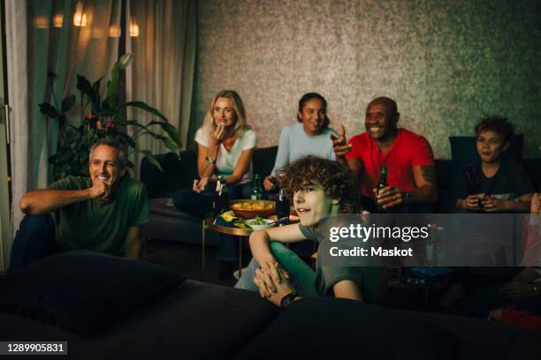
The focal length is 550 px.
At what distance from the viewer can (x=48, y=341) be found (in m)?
1.44

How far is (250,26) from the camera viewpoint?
15.4 ft

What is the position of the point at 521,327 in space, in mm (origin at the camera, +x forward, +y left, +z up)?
(1616, -741, -438)

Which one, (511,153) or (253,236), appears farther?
(511,153)

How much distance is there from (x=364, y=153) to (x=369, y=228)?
1.51 metres

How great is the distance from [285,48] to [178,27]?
94 cm

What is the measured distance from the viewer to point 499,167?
3.08 metres

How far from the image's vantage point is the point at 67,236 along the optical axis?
2.52m

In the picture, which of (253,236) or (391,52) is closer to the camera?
(253,236)

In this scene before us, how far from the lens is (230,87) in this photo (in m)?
4.85

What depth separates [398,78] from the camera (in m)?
4.24

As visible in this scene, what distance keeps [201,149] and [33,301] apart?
2.29 m

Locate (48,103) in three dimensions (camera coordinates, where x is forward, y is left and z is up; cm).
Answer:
(334, 136, 47)

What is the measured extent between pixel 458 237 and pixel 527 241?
0.58 meters

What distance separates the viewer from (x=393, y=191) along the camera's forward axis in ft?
10.3

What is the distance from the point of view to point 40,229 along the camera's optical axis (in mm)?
2379

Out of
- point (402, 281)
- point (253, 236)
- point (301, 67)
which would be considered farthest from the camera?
point (301, 67)

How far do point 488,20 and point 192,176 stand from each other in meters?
2.46

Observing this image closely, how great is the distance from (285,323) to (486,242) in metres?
1.92

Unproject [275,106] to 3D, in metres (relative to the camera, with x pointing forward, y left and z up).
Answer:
(4.70, -0.04, 0.63)

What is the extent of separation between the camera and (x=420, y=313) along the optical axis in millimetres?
1697

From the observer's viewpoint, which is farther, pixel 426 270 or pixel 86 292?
pixel 426 270

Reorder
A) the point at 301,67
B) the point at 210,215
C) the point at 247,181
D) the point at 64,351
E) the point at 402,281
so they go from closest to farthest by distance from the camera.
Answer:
the point at 64,351 < the point at 402,281 < the point at 210,215 < the point at 247,181 < the point at 301,67
